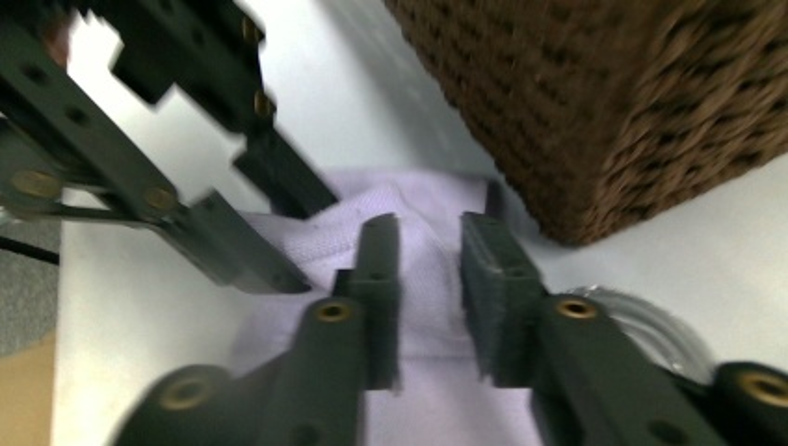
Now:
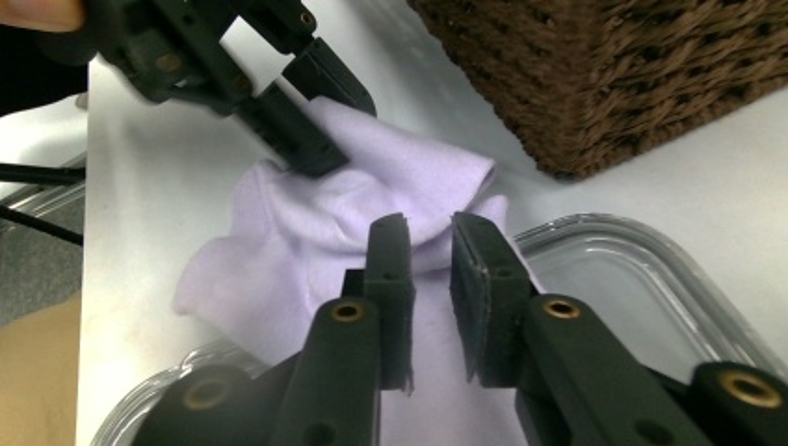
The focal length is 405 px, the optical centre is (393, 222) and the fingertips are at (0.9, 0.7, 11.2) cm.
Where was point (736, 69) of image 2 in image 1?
[749, 139]
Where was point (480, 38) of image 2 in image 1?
[482, 90]
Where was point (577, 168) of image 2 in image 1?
[582, 238]
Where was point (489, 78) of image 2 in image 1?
[491, 134]
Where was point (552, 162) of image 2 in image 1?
[557, 230]
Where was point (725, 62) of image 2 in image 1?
[739, 135]
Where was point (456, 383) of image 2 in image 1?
out of view
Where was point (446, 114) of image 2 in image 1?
[445, 163]
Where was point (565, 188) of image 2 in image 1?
[570, 253]
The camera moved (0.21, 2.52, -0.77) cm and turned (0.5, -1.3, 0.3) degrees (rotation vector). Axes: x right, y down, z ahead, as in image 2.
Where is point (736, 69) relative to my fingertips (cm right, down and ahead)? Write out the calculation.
In image 1: (749, 139)
Lens distortion: small
With the camera's turn undone = (749, 139) rotated by (-0.5, 1.3, -0.3) degrees = (765, 139)
Shift in y = 139 - 69 = 70 px
Pixels from centre = 139 - 222 = -83 px
Depth = (focal length × move down - pixels from centre × move ahead) / shift = (405 × 2.52 - (-83) × (-0.77)) / 70 = (1020.6 - 63.91) / 70 = 956.69 / 70 = 13.7 cm
Right of the camera = (x - centre x) × depth / focal length = (736 - 393) × 13.7 / 405 = 11.6 cm
Down from the camera = (y - centre y) × depth / focal length = (69 - 222) × 13.7 / 405 = -5.2 cm
From the fingertips = (right, down, depth) - fingertips = (11.6, -5.2, 13.7) - (0.9, 0.7, 11.2) = (10.7, -5.9, 2.5) cm
Between the fingers? no
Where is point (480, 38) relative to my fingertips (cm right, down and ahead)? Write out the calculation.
In image 1: (482, 90)
Lens distortion: small
With the camera's turn undone = (482, 90) rotated by (-0.5, 1.3, -0.3) degrees = (491, 93)
Shift in y = 93 - 38 = 55 px
Pixels from centre = 93 - 222 = -129 px
Depth = (focal length × move down - pixels from centre × move ahead) / shift = (405 × 2.52 - (-129) × (-0.77)) / 55 = (1020.6 - 99.33) / 55 = 921.27 / 55 = 16.8 cm
Right of the camera = (x - centre x) × depth / focal length = (480 - 393) × 16.8 / 405 = 3.6 cm
Down from the camera = (y - centre y) × depth / focal length = (38 - 222) × 16.8 / 405 = -7.6 cm
From the fingertips = (right, down, depth) - fingertips = (3.6, -7.6, 16.8) - (0.9, 0.7, 11.2) = (2.7, -8.3, 5.6) cm
Between the fingers? no
